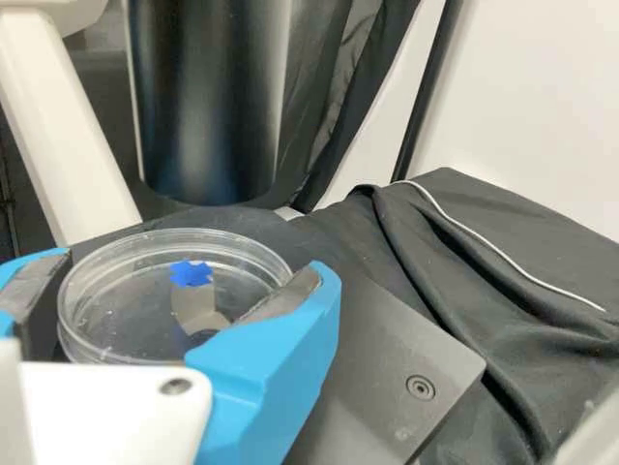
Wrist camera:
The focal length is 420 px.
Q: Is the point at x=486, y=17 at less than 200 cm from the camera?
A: Yes
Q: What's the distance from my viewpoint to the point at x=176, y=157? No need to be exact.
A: 13 cm
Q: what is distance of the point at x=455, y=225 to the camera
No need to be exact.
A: 66 cm
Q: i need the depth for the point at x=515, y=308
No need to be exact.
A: 53 cm
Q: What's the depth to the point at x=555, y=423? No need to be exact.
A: 40 cm
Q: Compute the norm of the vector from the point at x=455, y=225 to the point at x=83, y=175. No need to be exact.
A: 54 cm
